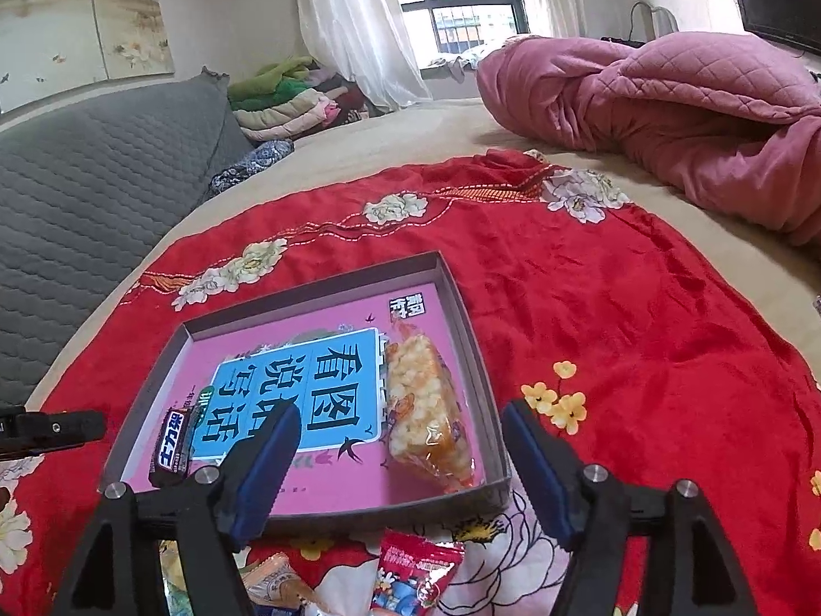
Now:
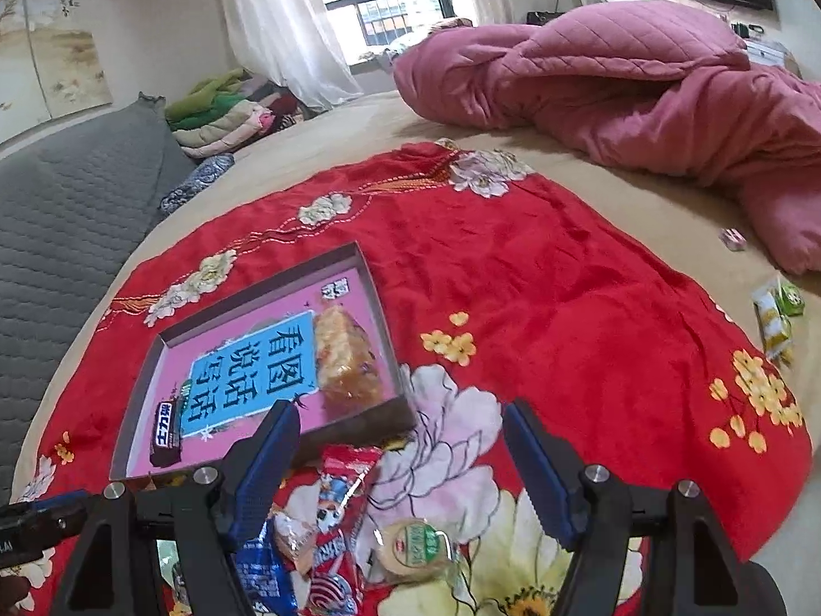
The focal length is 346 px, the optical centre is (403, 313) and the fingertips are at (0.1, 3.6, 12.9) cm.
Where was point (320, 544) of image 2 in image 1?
out of view
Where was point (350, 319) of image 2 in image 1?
[438, 357]
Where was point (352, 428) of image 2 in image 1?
[427, 509]
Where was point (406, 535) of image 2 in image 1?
out of view
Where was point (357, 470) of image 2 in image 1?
[430, 573]
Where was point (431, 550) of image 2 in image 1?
out of view
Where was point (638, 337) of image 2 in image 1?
[758, 418]
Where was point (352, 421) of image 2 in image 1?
[429, 504]
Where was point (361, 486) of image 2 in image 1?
[435, 594]
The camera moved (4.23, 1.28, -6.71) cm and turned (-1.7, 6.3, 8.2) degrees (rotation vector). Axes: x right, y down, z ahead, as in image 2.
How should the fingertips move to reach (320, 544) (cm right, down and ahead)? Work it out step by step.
Match in image 1: out of view, so can't triangulate
Depth ≈ 15.5 cm
Right of the camera ≈ -4.6 cm
Down from the camera ≈ 12.7 cm
From the fingertips = (right, down, depth) − fingertips = (-4.6, 12.7, 15.5) − (0.1, 3.6, 12.9) = (-4.7, 9.1, 2.6) cm
Between the fingers? no
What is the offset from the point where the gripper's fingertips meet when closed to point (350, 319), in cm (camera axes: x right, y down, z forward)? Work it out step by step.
Match in image 1: (438, 357)
Lens distortion: small
Corrected for the turn = (438, 357) rotated by (1.7, -6.3, -8.2) degrees = (405, 344)
Disparity in x = 405 − 350 = 55 px
Pixels from centre = 405 − 403 = 2 px
Depth = (focal length × move right − pixels from centre × move ahead) / disparity = (346 × 4.23 − 2 × (-6.71)) / 55 = (1463.58 − (-13.42)) / 55 = 1477 / 55 = 26.9 cm
Right of the camera = (x − centre x) × depth / focal length = (350 − 403) × 26.9 / 346 = -4.1 cm
Down from the camera = (y − centre y) × depth / focal length = (319 − 313) × 26.9 / 346 = 0.5 cm
From the fingertips = (right, down, depth) − fingertips = (-4.1, 0.5, 26.9) − (0.1, 3.6, 12.9) = (-4.2, -3.1, 14.0) cm
Between the fingers? no
